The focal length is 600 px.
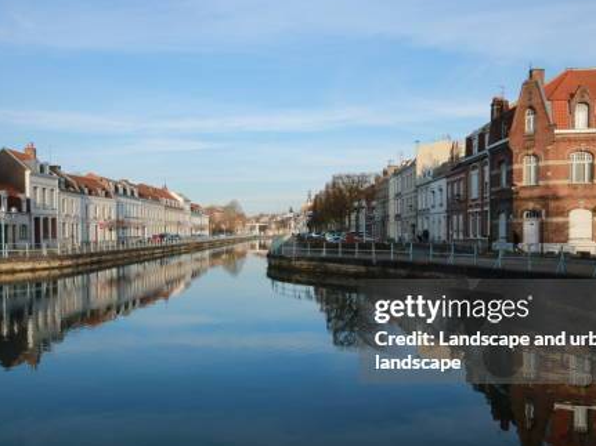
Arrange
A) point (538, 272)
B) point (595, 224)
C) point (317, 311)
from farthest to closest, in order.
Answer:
point (595, 224) → point (317, 311) → point (538, 272)

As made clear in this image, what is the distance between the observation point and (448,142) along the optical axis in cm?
5904

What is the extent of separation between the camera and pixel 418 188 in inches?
2379

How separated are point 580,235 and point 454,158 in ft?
67.7

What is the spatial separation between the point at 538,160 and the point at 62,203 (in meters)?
46.1

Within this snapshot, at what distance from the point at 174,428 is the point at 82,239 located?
59.4 meters

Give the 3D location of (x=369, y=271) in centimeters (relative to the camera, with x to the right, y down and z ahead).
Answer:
(466, 316, 3879)

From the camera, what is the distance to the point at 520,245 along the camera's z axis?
34.0 m

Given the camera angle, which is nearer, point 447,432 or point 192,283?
point 447,432

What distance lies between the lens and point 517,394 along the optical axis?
41.8 ft

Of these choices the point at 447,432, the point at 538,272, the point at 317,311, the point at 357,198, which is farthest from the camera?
the point at 357,198

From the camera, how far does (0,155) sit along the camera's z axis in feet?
176

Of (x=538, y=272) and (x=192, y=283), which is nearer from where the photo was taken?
(x=538, y=272)

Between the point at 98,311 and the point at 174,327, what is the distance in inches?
222

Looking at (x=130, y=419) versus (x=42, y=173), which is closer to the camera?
(x=130, y=419)

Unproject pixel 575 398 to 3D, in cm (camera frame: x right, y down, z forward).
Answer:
(561, 355, 1212)

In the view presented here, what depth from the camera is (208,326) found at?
22.0m

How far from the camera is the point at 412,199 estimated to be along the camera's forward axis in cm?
6343

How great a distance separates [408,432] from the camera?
1059 centimetres

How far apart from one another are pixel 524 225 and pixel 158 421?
28.1m

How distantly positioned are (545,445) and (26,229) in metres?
50.7

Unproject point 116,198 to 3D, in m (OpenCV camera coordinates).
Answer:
(-23.81, -3.25, 77.80)

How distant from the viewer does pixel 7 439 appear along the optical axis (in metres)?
10.2
